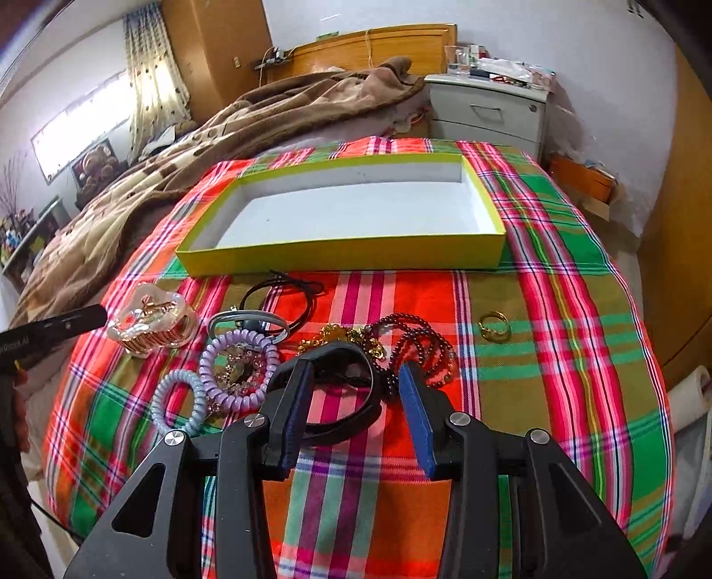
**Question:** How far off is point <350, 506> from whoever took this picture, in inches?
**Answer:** It's 4.2 in away.

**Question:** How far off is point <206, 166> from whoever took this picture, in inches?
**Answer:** It's 19.9 in away.

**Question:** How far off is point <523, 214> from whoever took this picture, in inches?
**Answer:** It's 8.9 in away.

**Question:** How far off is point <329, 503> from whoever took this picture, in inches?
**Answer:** It's 4.3 in away.

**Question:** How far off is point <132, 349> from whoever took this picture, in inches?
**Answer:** It's 6.9 in away.

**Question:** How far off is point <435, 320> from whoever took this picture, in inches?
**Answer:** It's 6.8 in away.

